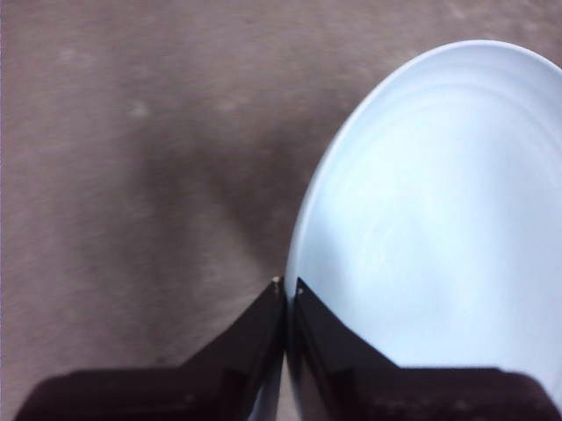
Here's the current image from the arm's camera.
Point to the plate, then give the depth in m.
(439, 220), 0.181 m

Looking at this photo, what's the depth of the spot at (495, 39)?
0.405 m

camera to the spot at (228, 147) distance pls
0.339 m

